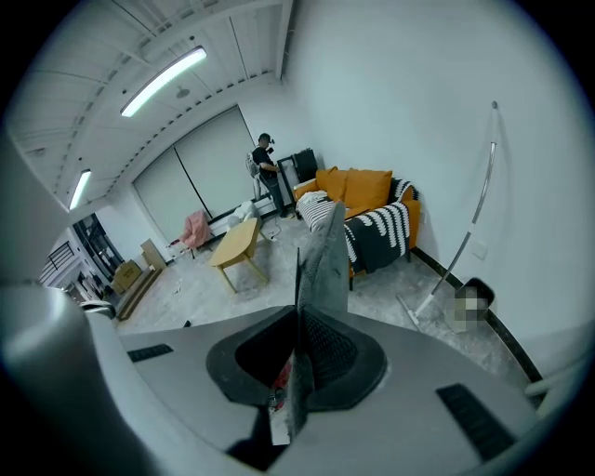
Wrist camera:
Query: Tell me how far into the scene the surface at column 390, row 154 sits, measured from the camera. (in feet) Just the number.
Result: 2.8
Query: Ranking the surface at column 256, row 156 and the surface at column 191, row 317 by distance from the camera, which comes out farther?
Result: surface at column 256, row 156
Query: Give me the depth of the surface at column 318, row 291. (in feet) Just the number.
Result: 0.4
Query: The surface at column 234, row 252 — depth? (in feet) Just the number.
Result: 4.1
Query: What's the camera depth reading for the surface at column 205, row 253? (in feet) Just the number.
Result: 9.4
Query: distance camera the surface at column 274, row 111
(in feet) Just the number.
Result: 7.3
